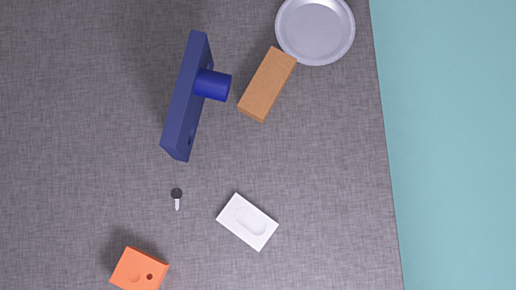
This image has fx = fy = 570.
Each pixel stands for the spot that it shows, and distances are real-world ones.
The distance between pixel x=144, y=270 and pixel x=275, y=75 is 15.2 inches.
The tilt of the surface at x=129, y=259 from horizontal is 0 degrees.
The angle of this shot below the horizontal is 81 degrees.
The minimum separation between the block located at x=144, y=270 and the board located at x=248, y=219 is 4.1 inches.
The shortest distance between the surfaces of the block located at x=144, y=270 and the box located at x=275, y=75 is 11.2 inches.
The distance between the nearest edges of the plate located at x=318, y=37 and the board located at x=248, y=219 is 9.8 inches.
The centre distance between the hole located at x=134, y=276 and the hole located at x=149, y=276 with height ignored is 0.9 inches.
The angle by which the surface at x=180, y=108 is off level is 0 degrees.
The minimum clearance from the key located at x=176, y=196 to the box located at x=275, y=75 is 6.6 inches.
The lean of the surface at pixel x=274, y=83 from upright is 90 degrees.
